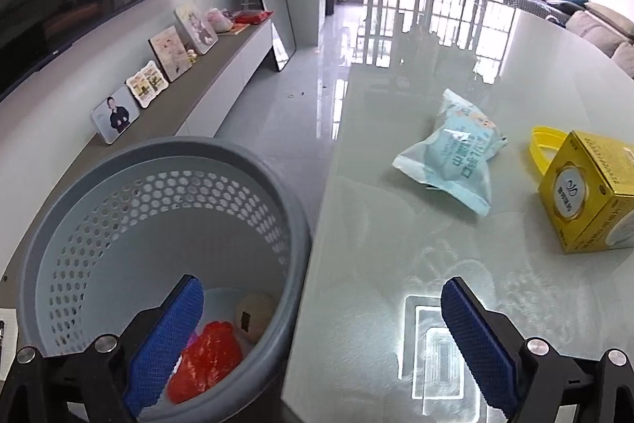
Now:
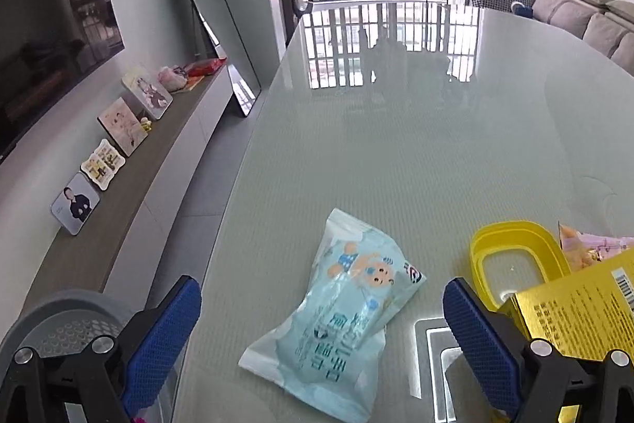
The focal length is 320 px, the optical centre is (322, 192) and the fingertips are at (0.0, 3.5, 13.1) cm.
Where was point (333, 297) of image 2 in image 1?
[463, 124]
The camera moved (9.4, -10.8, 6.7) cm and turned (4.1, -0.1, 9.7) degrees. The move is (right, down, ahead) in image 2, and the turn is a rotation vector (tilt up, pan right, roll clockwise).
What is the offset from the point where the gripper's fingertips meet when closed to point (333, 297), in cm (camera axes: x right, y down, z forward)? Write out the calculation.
Match in image 1: (463, 124)
Lens distortion: too large to triangulate
Depth by eye ~ 16.0 cm
Right of the camera ~ 0.6 cm
Down from the camera ~ 5.5 cm
Offset = (right, down, depth) - fingertips = (0.6, 5.5, 16.0) - (0.0, 3.5, 13.1) = (0.6, 2.0, 2.9) cm
Between the fingers? no
